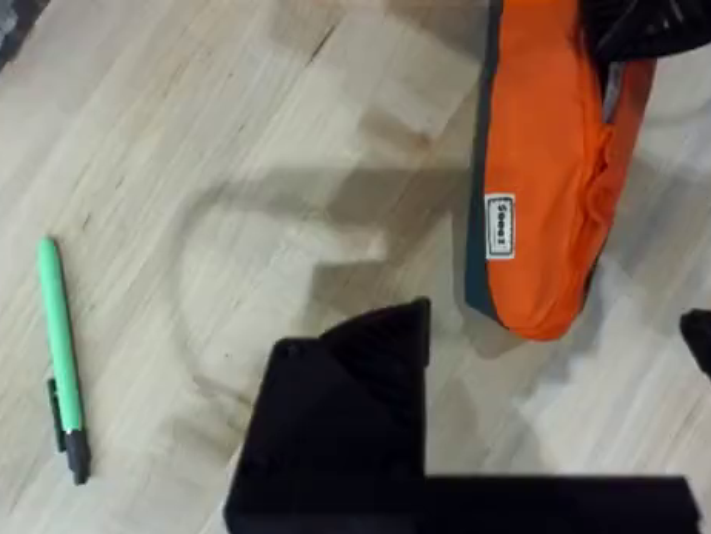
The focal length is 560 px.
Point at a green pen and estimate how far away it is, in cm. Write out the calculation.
Location: (60, 347)
Edges: (43, 239), (78, 483)
Apparent span = sqrt((78 - 43)^2 + (483 - 239)^2) = 246 px
Physical span: about 14.3 cm
Distance = focal length * physical span / apparent span = 560 * 14.3 / 246 = 32.6 cm
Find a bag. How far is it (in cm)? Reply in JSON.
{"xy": [542, 183], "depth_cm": 29.5}
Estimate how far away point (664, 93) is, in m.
0.38
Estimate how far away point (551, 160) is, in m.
0.29
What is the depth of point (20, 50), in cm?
32.3
